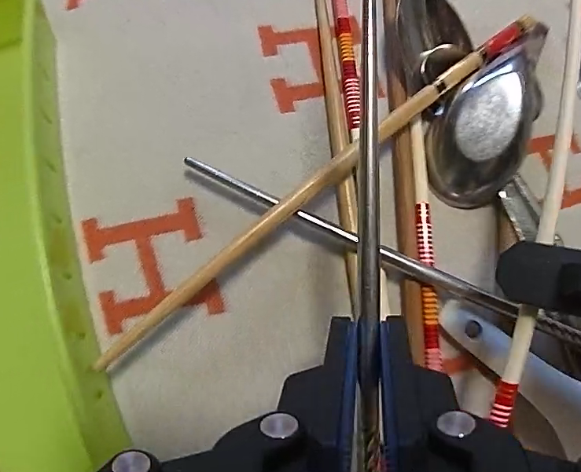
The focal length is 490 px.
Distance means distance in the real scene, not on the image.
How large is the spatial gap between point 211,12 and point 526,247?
0.542 feet

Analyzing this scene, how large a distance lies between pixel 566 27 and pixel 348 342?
221 mm

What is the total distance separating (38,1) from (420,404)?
19.3cm

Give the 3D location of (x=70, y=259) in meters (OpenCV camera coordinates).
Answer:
(-0.081, 0.010, 0.164)

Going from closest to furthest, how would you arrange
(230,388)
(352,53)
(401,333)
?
(401,333)
(230,388)
(352,53)

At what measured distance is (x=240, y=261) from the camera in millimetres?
178

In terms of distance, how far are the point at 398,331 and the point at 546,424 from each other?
4.32 inches

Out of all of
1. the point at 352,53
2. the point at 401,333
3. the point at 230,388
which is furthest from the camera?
the point at 352,53

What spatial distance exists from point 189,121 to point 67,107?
5.7cm

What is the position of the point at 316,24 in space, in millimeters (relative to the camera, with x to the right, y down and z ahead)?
(10, -95, 203)

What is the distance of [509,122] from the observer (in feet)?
0.569

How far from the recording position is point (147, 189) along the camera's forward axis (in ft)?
0.596

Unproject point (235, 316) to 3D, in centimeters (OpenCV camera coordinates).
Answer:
(-2.0, 2.9, 17.3)

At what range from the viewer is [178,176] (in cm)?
18.4

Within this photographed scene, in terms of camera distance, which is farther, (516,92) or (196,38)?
(196,38)

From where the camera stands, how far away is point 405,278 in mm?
175

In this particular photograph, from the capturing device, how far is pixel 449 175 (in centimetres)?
18.4

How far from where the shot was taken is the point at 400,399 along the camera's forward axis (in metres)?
0.087

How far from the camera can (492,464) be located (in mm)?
65

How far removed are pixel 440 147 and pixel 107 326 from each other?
0.481 ft

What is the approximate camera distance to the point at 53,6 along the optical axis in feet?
0.649

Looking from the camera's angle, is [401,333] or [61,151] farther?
[61,151]
